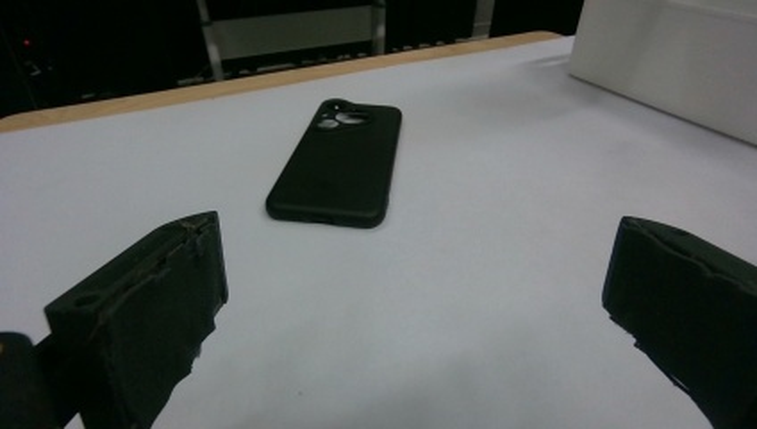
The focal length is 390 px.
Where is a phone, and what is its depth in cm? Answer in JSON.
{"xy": [336, 163], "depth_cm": 28.1}
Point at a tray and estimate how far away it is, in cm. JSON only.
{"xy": [670, 72], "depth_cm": 36.7}
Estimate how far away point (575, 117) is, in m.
0.377
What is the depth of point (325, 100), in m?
0.359
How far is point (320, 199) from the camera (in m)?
0.249
